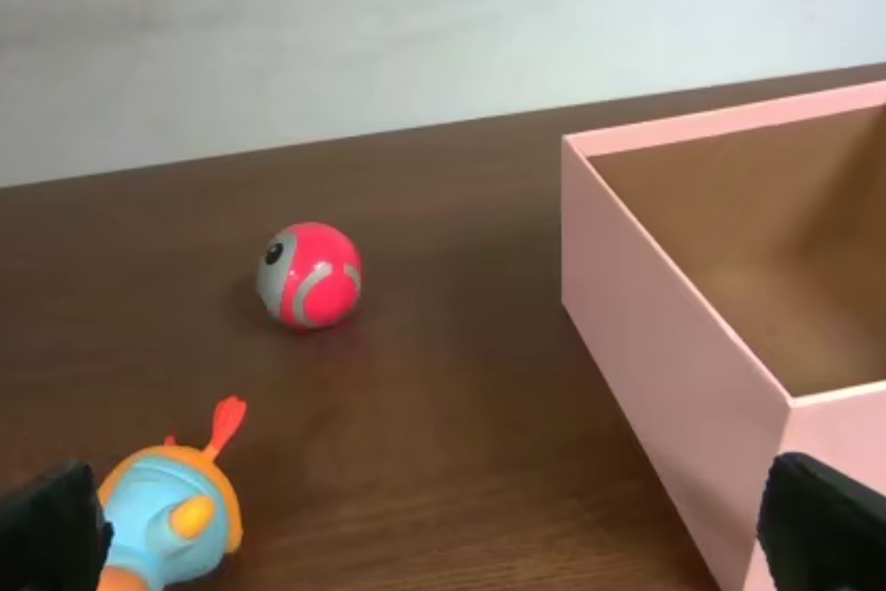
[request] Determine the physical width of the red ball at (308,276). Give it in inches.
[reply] About 2.3 inches across.
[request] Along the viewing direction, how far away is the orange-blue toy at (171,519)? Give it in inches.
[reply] The camera is 9.7 inches from the orange-blue toy at (171,519).
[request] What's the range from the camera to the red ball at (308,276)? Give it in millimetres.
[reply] 376 millimetres.
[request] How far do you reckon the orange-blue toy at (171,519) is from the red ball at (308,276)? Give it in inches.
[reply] That's roughly 6.1 inches.
